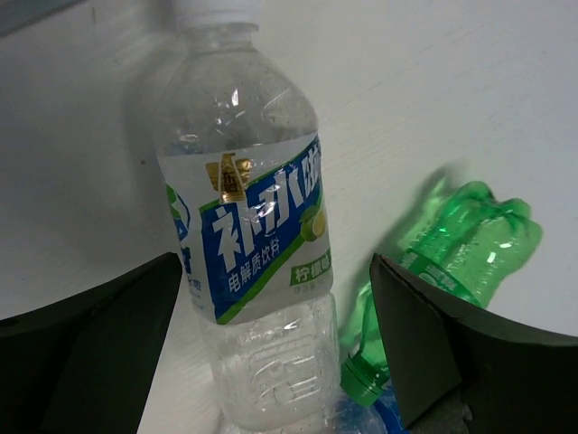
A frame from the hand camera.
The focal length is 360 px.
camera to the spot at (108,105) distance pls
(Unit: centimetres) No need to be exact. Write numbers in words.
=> Sixteen centimetres
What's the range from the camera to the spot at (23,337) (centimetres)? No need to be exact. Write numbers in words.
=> Six centimetres
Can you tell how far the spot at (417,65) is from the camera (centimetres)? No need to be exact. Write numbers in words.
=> Twenty-one centimetres
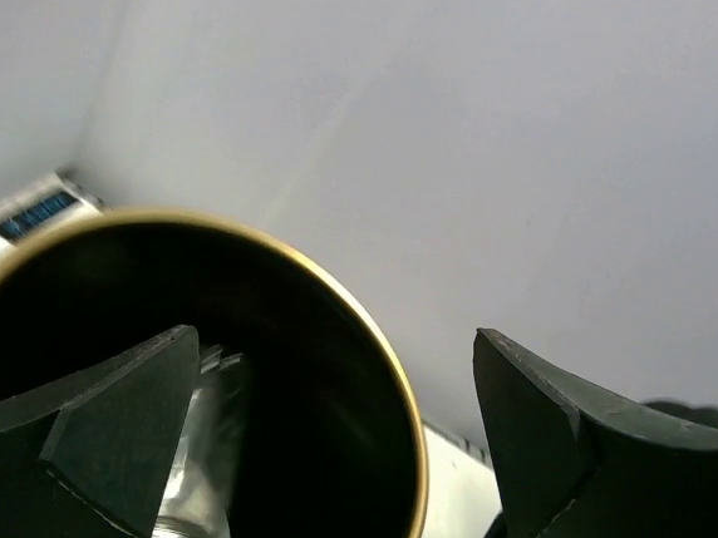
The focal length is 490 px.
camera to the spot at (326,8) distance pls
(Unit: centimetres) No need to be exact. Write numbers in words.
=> Forty-nine centimetres
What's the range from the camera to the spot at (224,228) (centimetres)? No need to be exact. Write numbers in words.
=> Twenty-eight centimetres
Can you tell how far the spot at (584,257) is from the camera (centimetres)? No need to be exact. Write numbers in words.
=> Fifty-seven centimetres
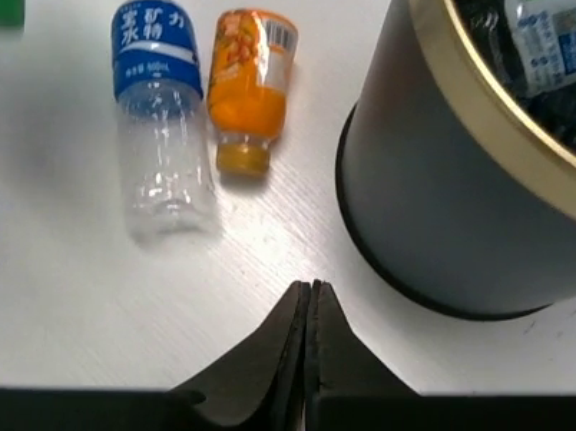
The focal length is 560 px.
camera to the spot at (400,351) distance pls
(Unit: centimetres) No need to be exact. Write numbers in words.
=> Forty-two centimetres
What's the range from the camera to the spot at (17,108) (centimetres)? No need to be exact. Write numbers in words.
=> Forty-six centimetres
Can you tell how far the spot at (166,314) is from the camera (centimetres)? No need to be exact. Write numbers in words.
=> Forty-two centimetres
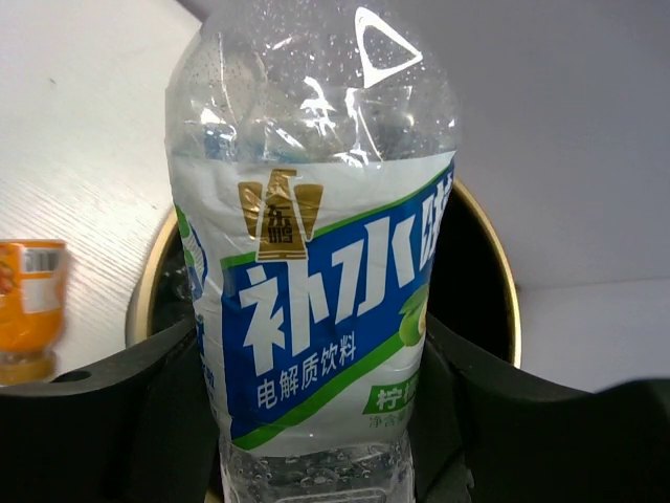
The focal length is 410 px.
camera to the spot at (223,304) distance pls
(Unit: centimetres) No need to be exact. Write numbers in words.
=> Eight centimetres
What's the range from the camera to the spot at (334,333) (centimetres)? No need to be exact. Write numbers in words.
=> Eight centimetres
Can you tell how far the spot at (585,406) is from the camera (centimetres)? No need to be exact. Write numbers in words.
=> Four centimetres
